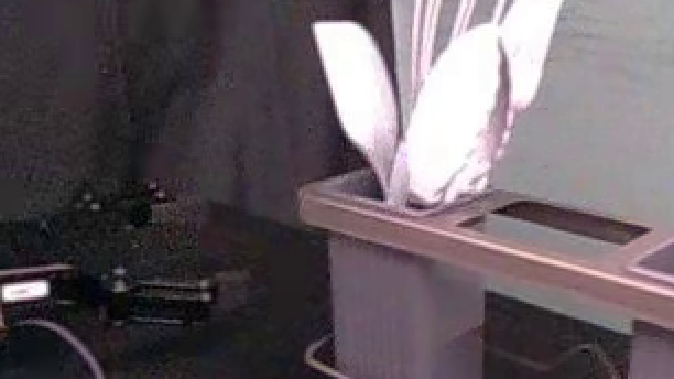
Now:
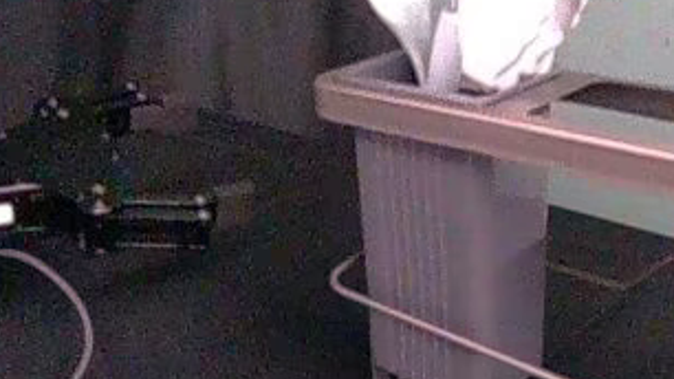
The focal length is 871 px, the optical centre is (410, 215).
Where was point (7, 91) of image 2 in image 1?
[42, 180]
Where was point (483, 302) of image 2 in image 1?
[428, 378]
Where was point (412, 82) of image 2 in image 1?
[376, 195]
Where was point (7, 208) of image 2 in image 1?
[44, 284]
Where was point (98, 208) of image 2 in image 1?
[118, 287]
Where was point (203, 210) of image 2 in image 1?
[205, 292]
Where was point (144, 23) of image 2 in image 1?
[169, 122]
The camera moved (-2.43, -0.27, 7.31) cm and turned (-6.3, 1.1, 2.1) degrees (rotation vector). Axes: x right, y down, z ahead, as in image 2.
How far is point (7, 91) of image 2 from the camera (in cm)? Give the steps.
In image 1: (42, 180)
Lens distortion: small
Without the rotation = (42, 180) rotated by (6.3, -1.1, -2.1) degrees = (16, 97)
Parallax in x = 16 - 7 = 9 px, too small to triangulate
Depth ≈ 84.3 cm
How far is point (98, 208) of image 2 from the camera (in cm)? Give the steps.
In image 1: (118, 287)
Lens distortion: small
Without the rotation = (118, 287) rotated by (6.3, -1.1, -2.1) degrees = (101, 202)
Parallax in y = 202 - 208 = -6 px, too small to triangulate
Depth ≈ 36.8 cm
